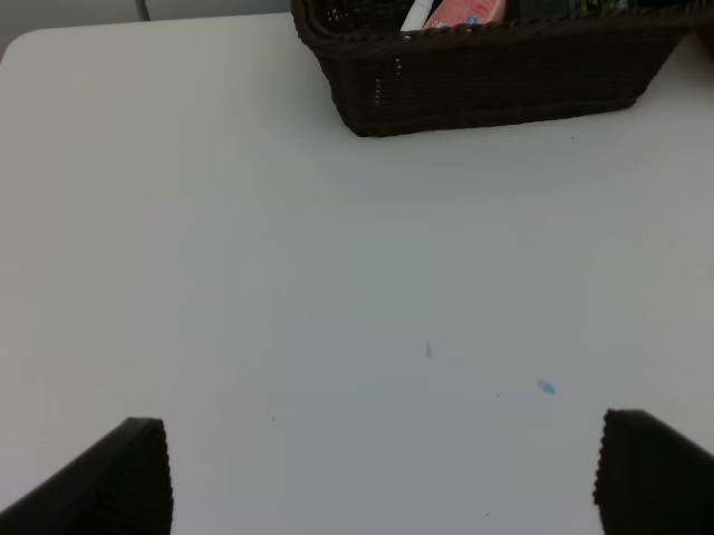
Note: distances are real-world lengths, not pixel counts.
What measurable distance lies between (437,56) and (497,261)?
0.15m

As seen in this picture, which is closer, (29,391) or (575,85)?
(29,391)

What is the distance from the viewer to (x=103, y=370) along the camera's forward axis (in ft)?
1.44

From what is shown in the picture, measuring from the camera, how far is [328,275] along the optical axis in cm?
47.7

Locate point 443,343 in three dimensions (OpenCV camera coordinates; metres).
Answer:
(0.053, 0.047, 0.442)

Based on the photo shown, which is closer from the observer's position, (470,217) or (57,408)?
(57,408)

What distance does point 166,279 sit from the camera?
0.48 metres

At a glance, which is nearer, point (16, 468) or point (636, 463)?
point (636, 463)

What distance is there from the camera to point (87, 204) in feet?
1.72

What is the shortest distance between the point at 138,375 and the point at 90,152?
221 mm

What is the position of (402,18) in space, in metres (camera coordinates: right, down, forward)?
(0.035, -0.228, 0.612)

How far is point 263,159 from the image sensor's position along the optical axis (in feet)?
1.80

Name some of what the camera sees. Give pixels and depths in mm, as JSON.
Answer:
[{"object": "dark brown basket", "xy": [490, 83], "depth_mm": 502}]

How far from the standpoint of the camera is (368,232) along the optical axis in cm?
49.9

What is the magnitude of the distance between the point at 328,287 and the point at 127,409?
5.94 inches

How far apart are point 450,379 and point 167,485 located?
31.9 cm

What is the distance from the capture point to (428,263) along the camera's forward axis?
0.48 meters

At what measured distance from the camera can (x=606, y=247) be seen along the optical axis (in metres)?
0.48
